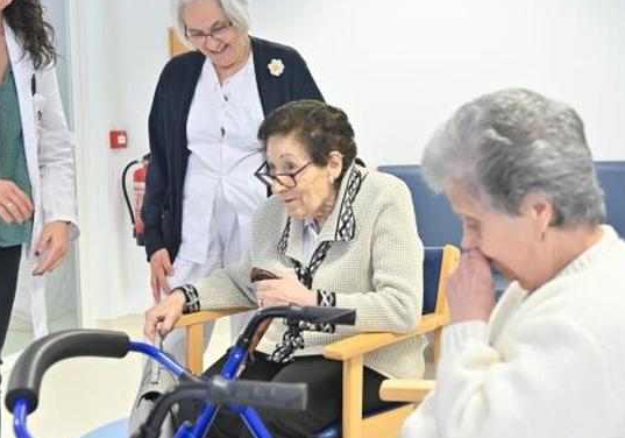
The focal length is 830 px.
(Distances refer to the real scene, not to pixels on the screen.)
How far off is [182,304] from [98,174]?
9.54 ft

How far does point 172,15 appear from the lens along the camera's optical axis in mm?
2282

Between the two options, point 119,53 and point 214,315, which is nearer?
point 214,315

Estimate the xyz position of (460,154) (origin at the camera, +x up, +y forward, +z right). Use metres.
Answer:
(0.09, 1.10, 0.19)

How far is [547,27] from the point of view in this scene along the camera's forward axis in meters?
4.23

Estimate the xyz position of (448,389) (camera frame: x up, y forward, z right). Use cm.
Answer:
(-22, 107, 17)

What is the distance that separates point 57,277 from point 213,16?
2871 millimetres

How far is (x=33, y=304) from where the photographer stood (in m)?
2.24

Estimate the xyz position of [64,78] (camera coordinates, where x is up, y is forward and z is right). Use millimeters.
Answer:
(800, 4645, -1414)

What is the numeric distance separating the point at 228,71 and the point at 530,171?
142 cm

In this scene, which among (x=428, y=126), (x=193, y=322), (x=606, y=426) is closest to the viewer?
(x=606, y=426)

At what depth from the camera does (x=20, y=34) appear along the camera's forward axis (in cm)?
203

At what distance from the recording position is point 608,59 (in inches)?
164

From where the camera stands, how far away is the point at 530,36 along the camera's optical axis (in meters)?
4.26

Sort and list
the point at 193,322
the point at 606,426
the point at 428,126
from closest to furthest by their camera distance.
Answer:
the point at 606,426, the point at 193,322, the point at 428,126

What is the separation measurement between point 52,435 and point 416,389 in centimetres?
195

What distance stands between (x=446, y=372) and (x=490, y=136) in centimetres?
31

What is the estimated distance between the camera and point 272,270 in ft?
6.77

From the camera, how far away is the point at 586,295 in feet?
3.31

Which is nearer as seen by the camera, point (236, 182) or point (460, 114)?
point (460, 114)

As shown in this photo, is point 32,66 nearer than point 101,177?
Yes

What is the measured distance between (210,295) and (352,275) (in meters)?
0.39

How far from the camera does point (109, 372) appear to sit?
3.78 meters
